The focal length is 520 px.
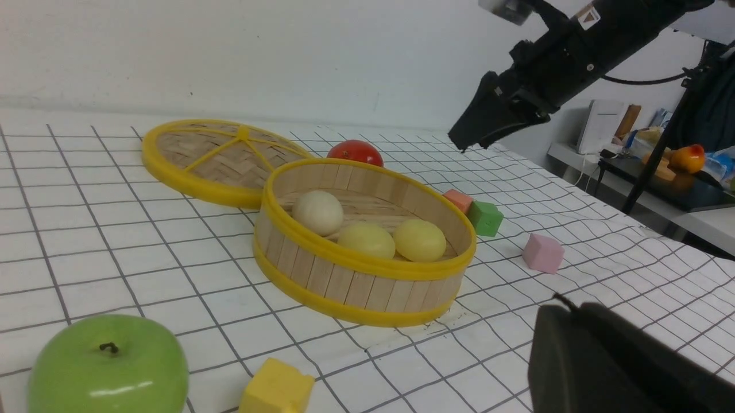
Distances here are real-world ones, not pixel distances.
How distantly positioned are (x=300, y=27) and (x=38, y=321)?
0.60 meters

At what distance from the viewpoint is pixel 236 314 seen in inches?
16.33

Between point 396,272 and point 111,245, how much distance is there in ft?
0.80

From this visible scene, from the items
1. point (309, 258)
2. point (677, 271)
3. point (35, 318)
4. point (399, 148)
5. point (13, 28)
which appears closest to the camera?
point (35, 318)

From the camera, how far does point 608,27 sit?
431mm

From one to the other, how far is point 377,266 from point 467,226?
0.16 metres

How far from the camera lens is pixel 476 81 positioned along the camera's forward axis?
1.13 metres

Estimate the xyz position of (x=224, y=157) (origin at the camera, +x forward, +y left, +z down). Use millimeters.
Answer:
(604, 170, -65)

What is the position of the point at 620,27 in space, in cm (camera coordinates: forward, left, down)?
(42.7, -20.5, -15.2)

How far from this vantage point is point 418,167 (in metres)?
0.87

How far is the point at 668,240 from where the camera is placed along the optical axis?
0.91 meters

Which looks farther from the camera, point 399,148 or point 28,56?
point 399,148

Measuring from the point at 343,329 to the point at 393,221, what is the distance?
0.585 feet

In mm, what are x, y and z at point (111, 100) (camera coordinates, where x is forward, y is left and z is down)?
(696, 346, -150)

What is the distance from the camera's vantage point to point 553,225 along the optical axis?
81.3cm

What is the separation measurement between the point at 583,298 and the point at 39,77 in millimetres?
707

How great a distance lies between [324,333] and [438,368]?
0.10 meters

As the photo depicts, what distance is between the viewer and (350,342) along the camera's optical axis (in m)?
0.43

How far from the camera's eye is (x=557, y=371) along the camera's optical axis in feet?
0.32

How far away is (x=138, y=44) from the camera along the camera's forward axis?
0.68 meters

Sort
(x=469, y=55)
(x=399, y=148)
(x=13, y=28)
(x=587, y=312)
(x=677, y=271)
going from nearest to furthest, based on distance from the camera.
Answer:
(x=587, y=312), (x=13, y=28), (x=677, y=271), (x=399, y=148), (x=469, y=55)

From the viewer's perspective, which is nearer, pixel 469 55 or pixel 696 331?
pixel 696 331

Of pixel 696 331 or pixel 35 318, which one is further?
pixel 696 331
